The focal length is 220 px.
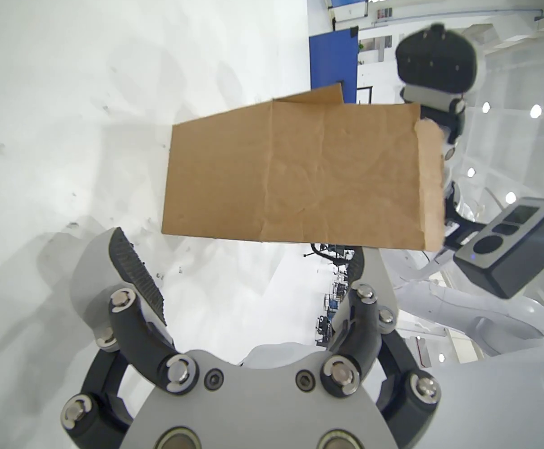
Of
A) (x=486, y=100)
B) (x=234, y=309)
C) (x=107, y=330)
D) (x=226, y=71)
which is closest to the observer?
(x=107, y=330)

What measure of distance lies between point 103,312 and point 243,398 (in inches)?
2.23

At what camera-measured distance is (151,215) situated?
0.139 meters

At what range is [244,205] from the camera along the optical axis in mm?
130

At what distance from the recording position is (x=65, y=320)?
92mm

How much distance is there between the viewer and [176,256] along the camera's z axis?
0.534 ft

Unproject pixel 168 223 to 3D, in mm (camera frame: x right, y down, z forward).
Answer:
(-72, -1, 146)

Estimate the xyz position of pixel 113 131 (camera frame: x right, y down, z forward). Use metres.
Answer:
(-0.087, -0.052, 0.111)

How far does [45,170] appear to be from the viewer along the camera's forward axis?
0.083 m

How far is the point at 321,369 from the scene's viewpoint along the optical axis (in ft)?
0.195

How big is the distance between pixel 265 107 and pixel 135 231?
0.363 ft

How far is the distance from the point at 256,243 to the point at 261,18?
0.312 meters

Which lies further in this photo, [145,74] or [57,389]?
[145,74]

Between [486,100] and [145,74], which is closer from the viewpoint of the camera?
[145,74]

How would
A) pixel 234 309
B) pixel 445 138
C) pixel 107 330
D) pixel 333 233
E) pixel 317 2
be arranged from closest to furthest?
1. pixel 107 330
2. pixel 333 233
3. pixel 445 138
4. pixel 234 309
5. pixel 317 2

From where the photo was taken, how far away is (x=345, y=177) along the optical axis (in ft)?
0.399

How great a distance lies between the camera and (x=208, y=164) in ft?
0.455

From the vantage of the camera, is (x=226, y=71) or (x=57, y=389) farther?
(x=226, y=71)

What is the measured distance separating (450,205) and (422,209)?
0.132 meters

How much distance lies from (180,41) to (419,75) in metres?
0.178

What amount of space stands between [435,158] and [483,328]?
1.734ft

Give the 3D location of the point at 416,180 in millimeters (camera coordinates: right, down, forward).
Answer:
(77, -24, 117)

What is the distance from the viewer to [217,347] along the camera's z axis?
8.98 inches
